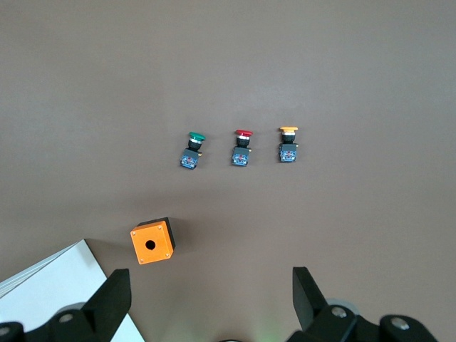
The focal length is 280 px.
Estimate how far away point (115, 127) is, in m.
0.63
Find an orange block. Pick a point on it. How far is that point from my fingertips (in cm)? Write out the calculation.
Where the fingertips would meet: at (211, 272), depth ≈ 16.4 cm
Orange block: at (152, 239), depth ≈ 59.4 cm
Forward = object depth − fingertip depth = 59.4 − 16.4 = 43.0 cm
Right of the fingertips ≈ -15.5 cm
Down from the fingertips ≈ 8.5 cm
Total distance = √(forward² + right² + down²) = √(43.0² + (-15.5)² + 8.5²) = 46.5 cm
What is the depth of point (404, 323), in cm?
9.4
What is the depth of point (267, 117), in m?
0.62
